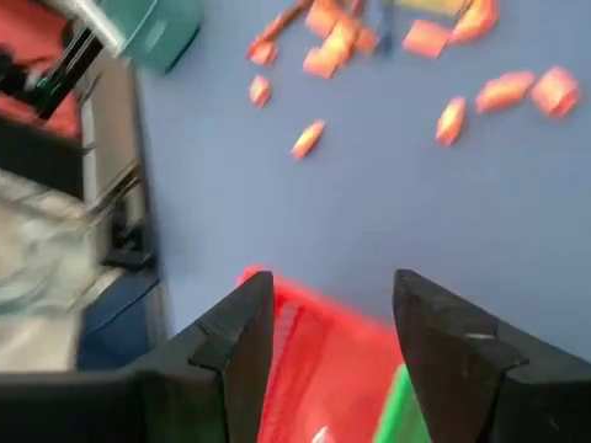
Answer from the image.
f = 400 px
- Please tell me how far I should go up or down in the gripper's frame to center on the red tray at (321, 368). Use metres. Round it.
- 0.12 metres down.
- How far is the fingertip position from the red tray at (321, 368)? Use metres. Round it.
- 0.16 metres.
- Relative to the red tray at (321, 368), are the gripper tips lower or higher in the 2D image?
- Higher.
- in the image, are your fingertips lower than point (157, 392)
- No.
